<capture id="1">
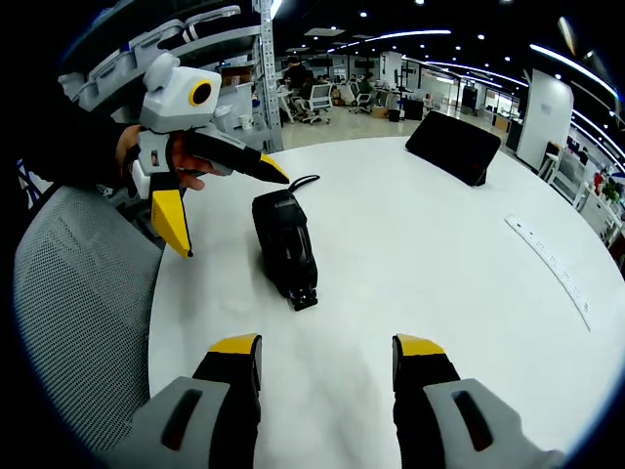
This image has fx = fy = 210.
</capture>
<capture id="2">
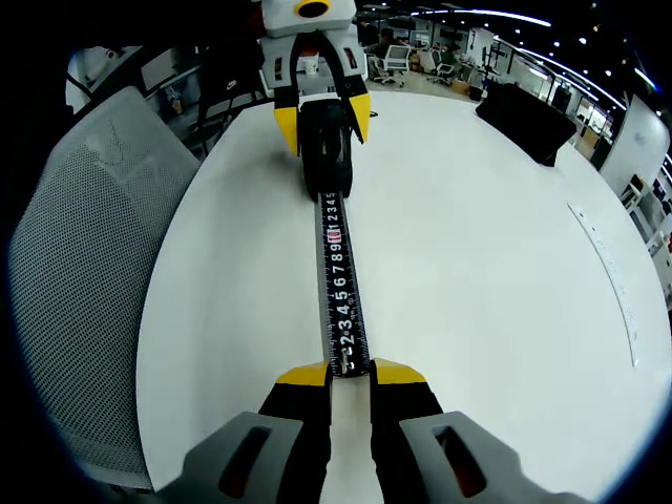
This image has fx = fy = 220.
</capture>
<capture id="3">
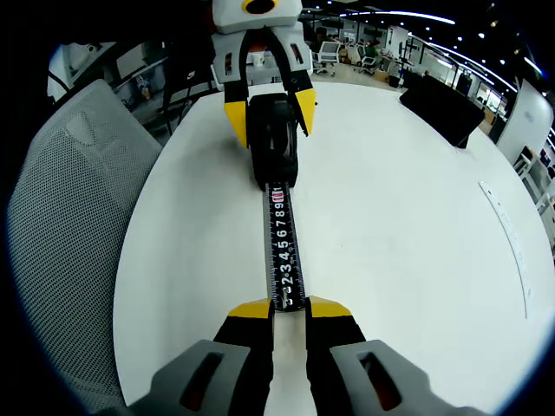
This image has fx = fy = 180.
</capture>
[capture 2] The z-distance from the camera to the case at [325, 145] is one hundred sixty-nine millimetres.
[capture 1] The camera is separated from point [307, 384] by one hundred forty millimetres.
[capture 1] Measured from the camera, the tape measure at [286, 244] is one hundred seventy-five millimetres away.
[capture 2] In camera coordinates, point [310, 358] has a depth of one hundred thirty millimetres.
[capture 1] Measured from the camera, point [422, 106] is three thousand five hundred sixty-seven millimetres away.
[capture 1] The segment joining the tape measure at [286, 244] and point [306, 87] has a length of four thousand two hundred fifty-seven millimetres.
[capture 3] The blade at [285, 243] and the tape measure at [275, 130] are ninety-six millimetres apart.
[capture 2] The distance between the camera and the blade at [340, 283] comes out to one hundred fifty millimetres.
